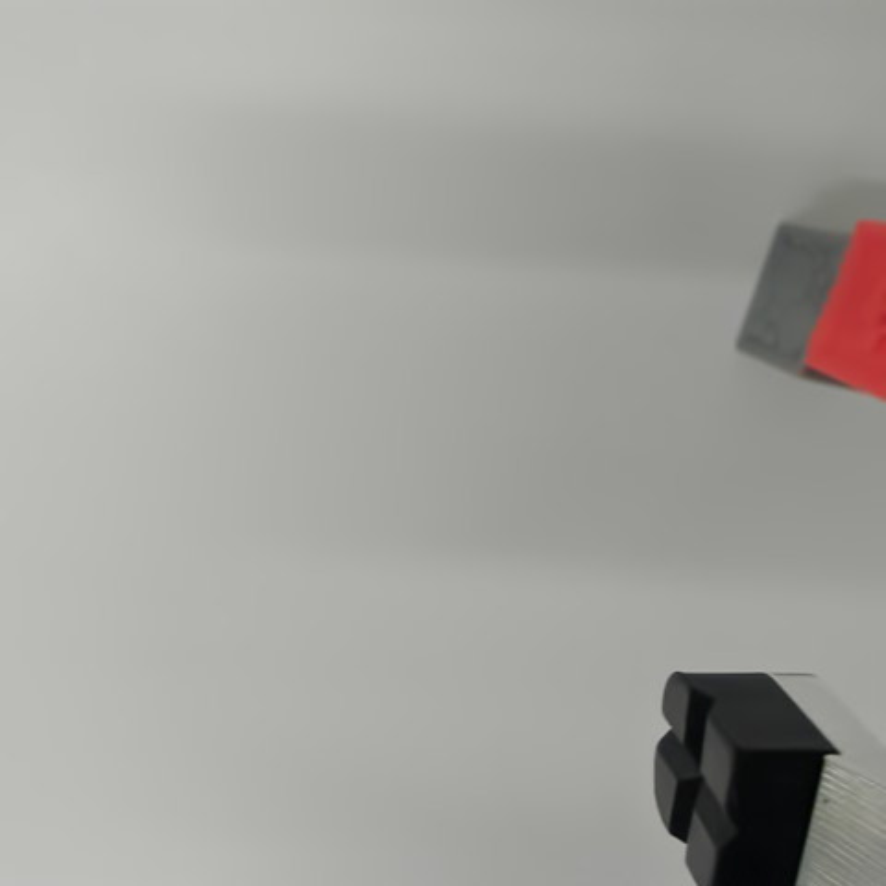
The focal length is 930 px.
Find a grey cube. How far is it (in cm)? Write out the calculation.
Position in the image: (805, 257)
Opposite edges: (771, 362), (812, 229)
Size in the image = √((812 − 771)² + (362 − 229)²) = 139 px
Real size ≈ 5.3 cm
Depth = focal length × real size ÷ size in the image = 930 × 5.3 ÷ 139 = 35.5 cm
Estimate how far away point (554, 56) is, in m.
0.369
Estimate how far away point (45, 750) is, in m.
0.455
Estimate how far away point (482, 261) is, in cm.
39.1
